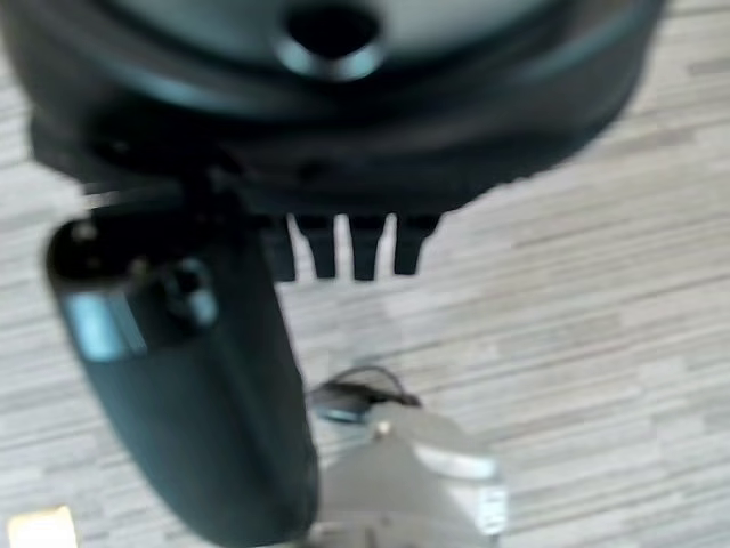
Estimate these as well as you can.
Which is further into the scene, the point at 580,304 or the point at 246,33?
the point at 580,304
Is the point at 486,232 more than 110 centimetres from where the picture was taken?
no
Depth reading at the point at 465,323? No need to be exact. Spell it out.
sixty-five centimetres
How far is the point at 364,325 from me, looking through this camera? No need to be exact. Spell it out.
sixty-five centimetres
